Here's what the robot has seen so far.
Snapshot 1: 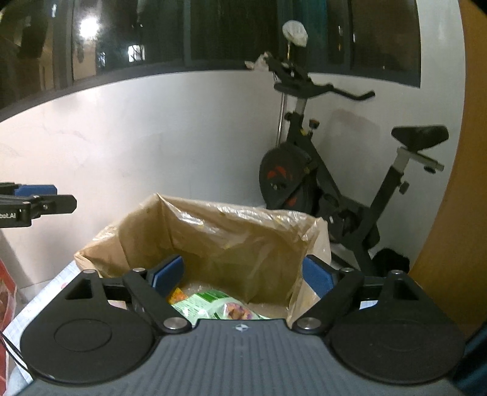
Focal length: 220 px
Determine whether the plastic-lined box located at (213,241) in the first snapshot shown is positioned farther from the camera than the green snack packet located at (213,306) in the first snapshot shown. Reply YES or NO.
YES
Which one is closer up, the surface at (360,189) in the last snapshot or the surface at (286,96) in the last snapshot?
the surface at (360,189) in the last snapshot
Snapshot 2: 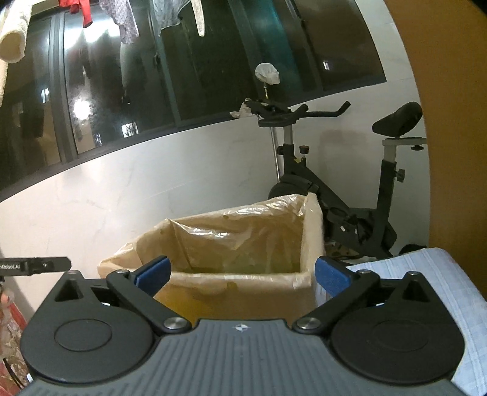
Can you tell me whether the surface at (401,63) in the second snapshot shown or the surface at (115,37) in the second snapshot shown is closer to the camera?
the surface at (401,63) in the second snapshot shown
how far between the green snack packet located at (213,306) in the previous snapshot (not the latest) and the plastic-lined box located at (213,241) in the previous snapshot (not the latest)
10.9 cm
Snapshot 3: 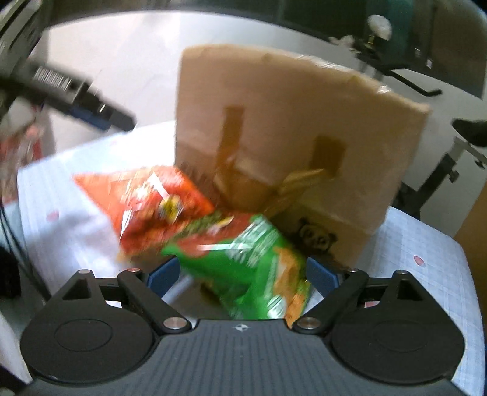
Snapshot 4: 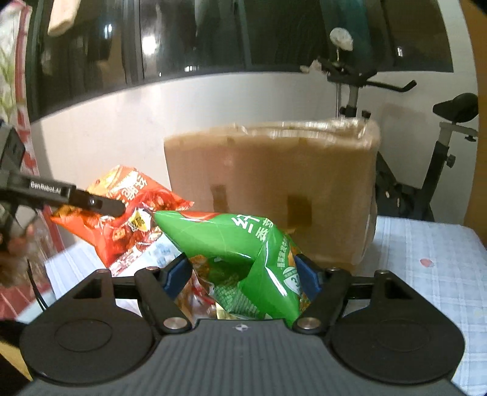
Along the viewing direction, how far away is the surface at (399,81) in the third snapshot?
100.6 cm
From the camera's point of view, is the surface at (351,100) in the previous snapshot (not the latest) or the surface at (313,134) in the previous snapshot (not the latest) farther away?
the surface at (313,134) in the previous snapshot (not the latest)
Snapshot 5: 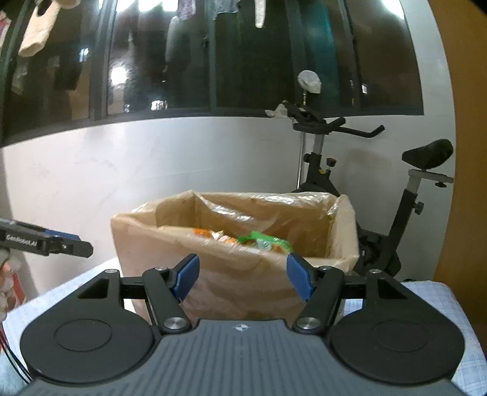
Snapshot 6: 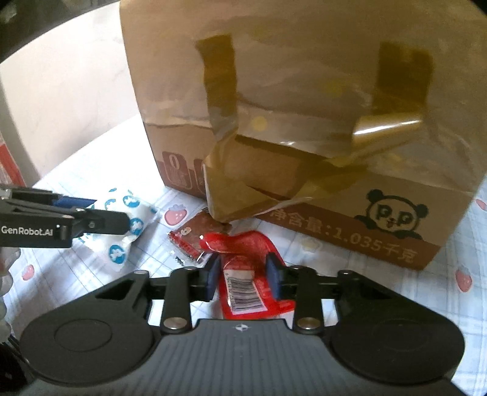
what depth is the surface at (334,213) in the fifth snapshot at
32.3 cm
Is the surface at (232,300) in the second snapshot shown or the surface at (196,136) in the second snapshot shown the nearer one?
the surface at (232,300) in the second snapshot shown
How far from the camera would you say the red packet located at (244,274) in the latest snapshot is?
13.3 cm
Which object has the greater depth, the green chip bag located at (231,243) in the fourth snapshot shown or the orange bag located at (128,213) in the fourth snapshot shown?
the orange bag
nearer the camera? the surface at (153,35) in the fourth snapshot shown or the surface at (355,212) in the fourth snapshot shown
the surface at (355,212) in the fourth snapshot shown
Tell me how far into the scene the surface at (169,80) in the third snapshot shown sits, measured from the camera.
107.3 cm
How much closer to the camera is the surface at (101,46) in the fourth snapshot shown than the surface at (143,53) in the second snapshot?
23.4 cm
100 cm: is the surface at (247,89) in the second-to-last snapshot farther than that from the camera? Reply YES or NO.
YES
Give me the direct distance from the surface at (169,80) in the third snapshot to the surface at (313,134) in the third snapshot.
114.6 cm
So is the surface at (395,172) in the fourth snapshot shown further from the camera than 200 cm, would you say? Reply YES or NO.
NO
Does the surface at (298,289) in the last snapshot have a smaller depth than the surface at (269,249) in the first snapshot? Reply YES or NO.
YES
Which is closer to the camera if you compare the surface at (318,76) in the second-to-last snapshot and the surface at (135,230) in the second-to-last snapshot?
the surface at (135,230) in the second-to-last snapshot
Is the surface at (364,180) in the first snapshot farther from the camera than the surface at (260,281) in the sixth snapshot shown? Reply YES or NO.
YES
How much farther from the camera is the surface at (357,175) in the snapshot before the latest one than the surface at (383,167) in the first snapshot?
25.5 cm
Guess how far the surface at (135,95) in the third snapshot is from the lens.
105.5 cm
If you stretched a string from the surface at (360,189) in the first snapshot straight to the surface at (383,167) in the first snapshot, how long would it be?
21.1 cm
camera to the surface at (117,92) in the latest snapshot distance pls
91.3 cm
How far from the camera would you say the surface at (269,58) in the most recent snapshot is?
10.9 cm
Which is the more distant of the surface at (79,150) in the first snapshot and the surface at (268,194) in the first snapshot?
the surface at (268,194) in the first snapshot
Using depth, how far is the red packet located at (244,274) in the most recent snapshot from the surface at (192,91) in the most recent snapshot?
13.1 cm
